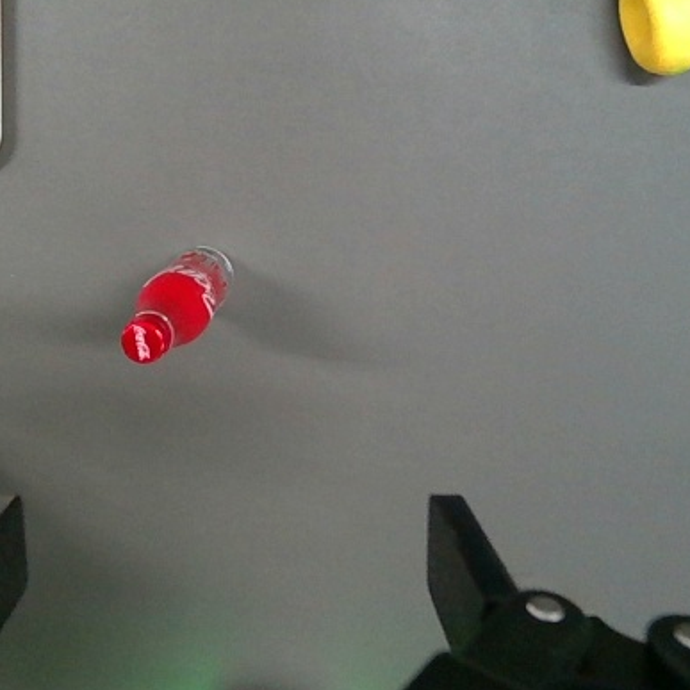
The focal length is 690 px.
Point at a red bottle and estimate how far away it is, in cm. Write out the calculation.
Position in the image: (175, 307)
Edge pixels: (149, 279), (202, 332)
Size in pixels = √((202 − 149)² + (332 − 279)²) = 75 px
True size ≈ 5.1 cm
Distance = focal length × true size / size in pixels = 690 × 5.1 / 75 = 46.9 cm
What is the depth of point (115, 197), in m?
0.581
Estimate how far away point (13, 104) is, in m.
0.573
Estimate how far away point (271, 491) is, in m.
0.624
